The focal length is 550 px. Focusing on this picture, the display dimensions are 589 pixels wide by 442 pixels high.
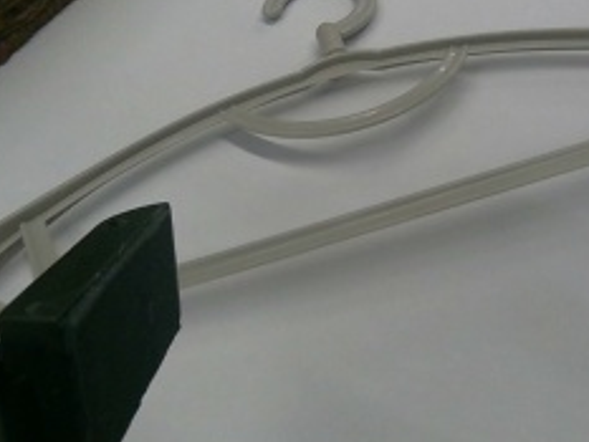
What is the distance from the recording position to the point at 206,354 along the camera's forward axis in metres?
0.222

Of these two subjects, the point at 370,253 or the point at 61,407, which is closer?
the point at 61,407

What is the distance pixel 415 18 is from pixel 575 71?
0.290 ft

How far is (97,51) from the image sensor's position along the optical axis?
32.8cm

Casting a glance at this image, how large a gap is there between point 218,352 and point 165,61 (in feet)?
0.567

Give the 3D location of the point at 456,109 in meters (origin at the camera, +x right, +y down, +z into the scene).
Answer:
(0.078, -0.053, 0.257)

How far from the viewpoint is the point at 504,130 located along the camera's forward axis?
24.6 centimetres

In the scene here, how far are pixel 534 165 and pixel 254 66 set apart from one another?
0.526ft

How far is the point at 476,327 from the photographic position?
0.205m

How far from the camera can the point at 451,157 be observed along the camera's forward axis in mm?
244

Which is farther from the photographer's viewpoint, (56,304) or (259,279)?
(259,279)

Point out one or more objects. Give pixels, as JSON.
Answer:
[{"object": "hanger", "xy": [410, 160]}]

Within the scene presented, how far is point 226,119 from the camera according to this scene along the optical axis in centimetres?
26.9

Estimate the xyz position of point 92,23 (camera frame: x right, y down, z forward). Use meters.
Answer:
(-0.122, -0.120, 0.341)

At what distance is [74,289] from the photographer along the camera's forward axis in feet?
0.242

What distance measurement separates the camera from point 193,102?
0.959 ft

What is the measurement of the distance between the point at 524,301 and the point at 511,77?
117mm

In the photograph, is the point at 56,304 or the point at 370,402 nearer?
the point at 56,304
